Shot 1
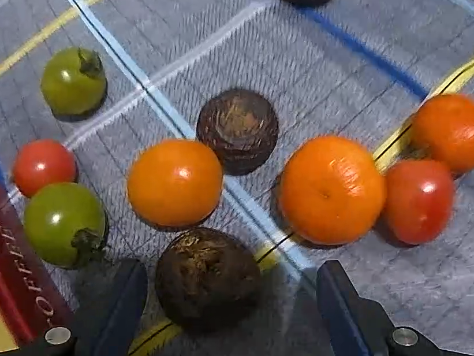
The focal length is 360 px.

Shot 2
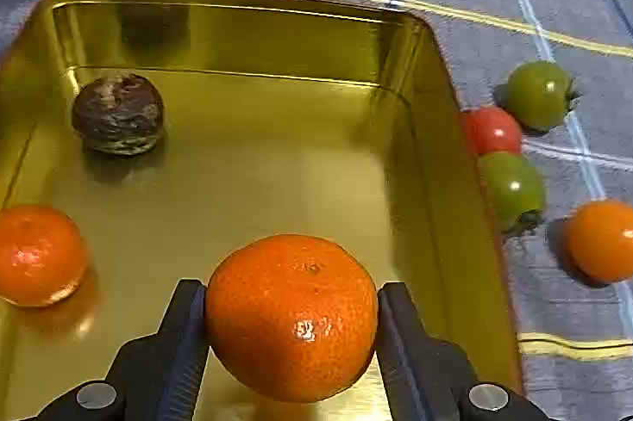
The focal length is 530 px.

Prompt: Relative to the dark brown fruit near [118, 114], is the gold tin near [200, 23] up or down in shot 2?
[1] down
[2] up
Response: 2

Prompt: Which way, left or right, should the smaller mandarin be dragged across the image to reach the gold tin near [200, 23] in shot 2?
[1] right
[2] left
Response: 1

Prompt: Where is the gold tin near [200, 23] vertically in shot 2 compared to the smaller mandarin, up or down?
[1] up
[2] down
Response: 1

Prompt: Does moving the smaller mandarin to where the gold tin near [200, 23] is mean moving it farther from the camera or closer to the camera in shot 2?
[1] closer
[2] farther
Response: 2

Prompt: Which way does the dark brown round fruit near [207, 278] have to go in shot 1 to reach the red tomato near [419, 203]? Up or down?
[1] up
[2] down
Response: 1

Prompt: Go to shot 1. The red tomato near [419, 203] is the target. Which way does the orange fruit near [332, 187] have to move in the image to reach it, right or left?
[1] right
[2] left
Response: 1

